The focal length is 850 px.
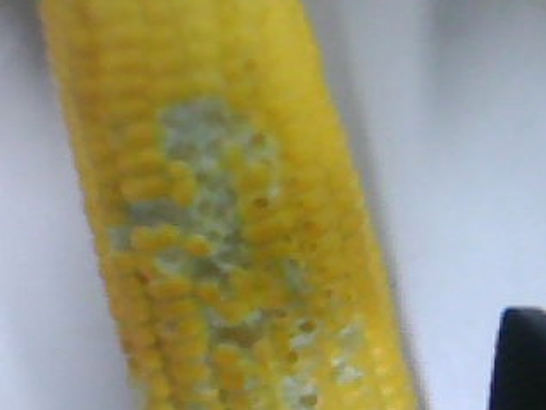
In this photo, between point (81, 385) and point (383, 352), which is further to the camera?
point (81, 385)

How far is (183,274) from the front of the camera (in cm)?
13.1

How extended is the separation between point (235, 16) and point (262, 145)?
2.0cm

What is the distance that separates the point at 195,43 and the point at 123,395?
0.10 meters

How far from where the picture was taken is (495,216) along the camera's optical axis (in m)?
0.18

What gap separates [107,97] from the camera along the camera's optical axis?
129 millimetres

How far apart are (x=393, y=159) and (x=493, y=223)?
0.94 inches

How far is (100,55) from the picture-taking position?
127 mm

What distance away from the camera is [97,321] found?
189 millimetres

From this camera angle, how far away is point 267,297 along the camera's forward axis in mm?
131

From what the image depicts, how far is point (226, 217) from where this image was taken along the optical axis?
128 mm

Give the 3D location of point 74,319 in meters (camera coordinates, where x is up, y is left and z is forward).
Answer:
(-0.026, 0.044, 0.189)

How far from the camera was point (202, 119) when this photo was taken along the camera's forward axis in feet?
0.41

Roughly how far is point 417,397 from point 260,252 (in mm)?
70

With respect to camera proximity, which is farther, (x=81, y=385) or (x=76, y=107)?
(x=81, y=385)

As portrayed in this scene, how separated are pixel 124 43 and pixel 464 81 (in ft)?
0.25

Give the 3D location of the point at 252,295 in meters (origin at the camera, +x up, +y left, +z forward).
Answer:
(-0.014, 0.003, 0.130)

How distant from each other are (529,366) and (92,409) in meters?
0.11

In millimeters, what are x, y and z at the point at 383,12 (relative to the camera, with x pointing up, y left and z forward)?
(38, -22, 170)

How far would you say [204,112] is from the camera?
12.6 centimetres
